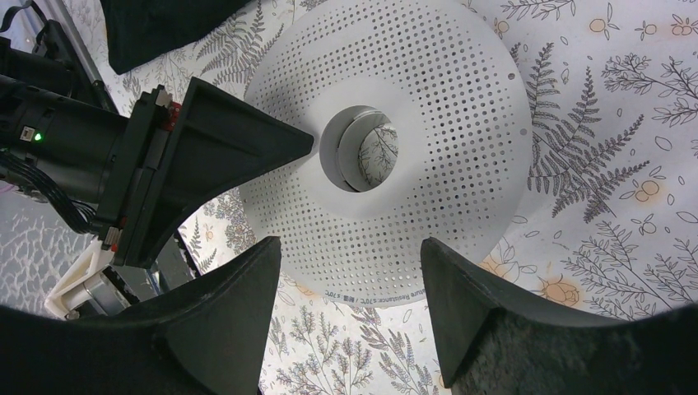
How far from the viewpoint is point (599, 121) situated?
8.80 inches

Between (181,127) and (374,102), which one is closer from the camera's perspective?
(181,127)

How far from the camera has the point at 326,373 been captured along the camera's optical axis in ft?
1.034

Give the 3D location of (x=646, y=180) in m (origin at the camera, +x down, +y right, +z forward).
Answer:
(-0.013, 0.179, 0.214)

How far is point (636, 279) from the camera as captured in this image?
0.217 m

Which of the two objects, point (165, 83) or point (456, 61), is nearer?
point (456, 61)

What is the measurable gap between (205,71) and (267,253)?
0.316 meters

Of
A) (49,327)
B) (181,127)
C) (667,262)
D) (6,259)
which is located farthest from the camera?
(6,259)

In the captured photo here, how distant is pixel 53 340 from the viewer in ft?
0.134

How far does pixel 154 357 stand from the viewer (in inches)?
2.19

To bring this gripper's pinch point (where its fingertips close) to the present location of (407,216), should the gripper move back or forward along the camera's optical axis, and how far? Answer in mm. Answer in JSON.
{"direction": "forward", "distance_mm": 61}

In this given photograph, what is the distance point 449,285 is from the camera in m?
0.106

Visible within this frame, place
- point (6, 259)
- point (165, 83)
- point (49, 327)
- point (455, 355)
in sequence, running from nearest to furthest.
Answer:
point (49, 327) < point (455, 355) < point (165, 83) < point (6, 259)

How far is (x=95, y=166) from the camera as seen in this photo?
0.190 meters

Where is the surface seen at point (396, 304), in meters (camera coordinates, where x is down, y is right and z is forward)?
(0.063, 0.027, 0.219)

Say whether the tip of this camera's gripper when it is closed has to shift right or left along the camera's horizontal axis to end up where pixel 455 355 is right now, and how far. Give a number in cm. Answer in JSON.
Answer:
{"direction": "right", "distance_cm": 3.0}

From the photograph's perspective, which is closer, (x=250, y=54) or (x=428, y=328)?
(x=428, y=328)

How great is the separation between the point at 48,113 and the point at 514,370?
238 millimetres

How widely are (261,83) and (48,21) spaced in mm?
443

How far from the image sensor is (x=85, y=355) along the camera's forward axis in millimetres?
46

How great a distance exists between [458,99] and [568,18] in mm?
109

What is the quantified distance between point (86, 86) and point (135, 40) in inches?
4.98

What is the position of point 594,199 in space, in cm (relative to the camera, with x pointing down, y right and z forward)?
(-0.1, 15.5, 22.6)

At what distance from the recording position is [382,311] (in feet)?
0.952

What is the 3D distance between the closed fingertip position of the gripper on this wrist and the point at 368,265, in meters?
0.077

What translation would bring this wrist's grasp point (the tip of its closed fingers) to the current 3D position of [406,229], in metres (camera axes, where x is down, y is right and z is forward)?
(-0.002, 0.033, 0.062)

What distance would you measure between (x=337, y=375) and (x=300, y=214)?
0.525 feet
